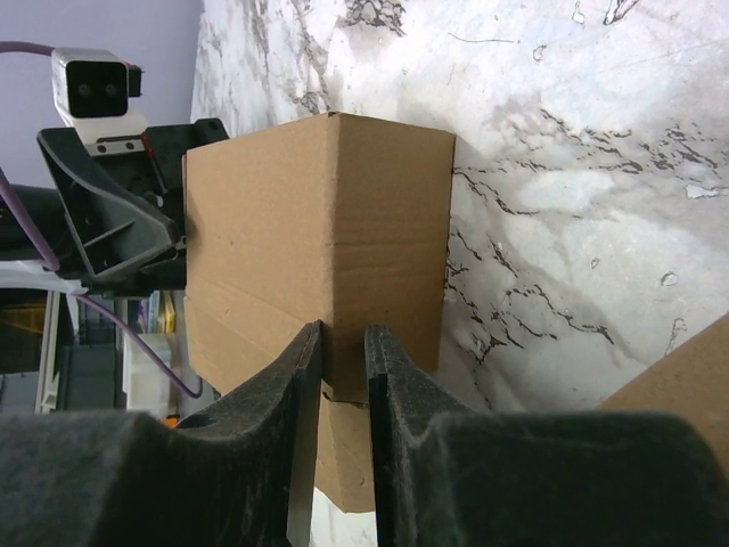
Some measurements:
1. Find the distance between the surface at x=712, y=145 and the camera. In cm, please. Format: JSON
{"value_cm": 9.3}
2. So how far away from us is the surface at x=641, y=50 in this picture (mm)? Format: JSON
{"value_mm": 105}
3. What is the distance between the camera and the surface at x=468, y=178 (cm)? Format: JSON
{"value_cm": 15.8}
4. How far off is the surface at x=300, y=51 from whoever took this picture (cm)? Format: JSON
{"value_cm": 29.6}
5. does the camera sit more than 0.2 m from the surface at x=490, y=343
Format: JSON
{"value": false}
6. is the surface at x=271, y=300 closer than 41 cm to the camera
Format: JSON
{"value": true}
